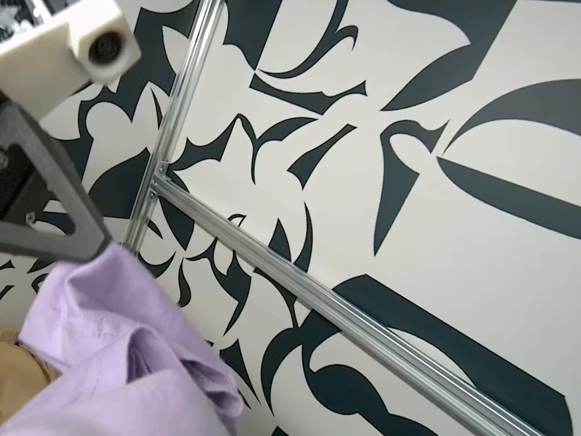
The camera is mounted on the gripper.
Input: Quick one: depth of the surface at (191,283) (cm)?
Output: 75.7
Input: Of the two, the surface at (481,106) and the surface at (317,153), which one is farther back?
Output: surface at (317,153)
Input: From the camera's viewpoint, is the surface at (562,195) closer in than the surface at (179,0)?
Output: yes
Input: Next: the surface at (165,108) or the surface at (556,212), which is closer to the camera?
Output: surface at (556,212)
